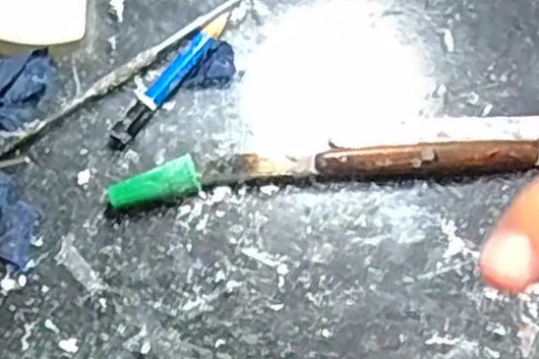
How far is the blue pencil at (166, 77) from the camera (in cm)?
28.8
